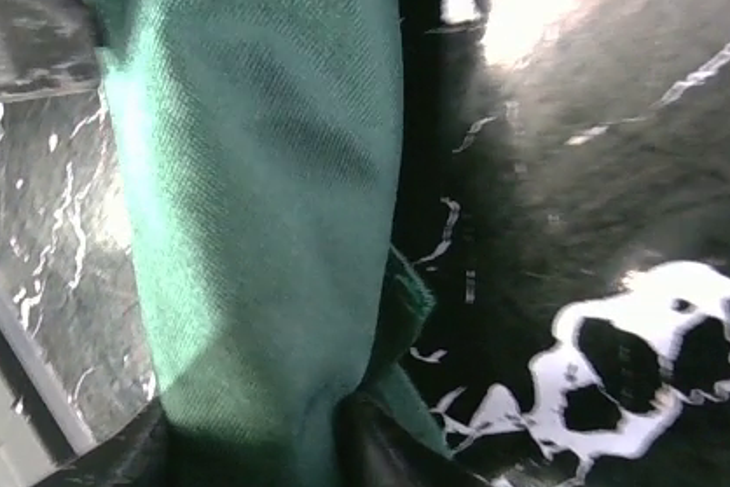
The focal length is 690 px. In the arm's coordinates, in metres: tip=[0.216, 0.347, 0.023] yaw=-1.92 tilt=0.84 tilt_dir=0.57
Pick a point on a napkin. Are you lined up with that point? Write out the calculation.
Napkin: pixel (248, 201)
Spot straight below the gripper: (306, 376)
Error right in the image ≈ 0.018 m (measured parallel to the ground, though from here the point appears left of the landing spot)
Error up in the image ≈ 0.051 m
Image right, in the arm's axes = (cos(yaw), sin(yaw)) = (cos(-1.92), sin(-1.92)) = (-0.342, -0.940)
Image up, in the arm's axes = (-sin(yaw), cos(yaw)) = (0.940, -0.342)
Move = error right × image right + error up × image up = 0.018 × (-0.342, -0.940) + 0.051 × (0.940, -0.342) = (0.042, -0.034) m
New position = tip + move = (0.216, 0.347) + (0.042, -0.034) = (0.258, 0.313) m
Distance to move = √(0.042² + (-0.034)²) = 0.054 m
Lined up (within 0.02 m)? 0.054 ≥ 0.02, so no
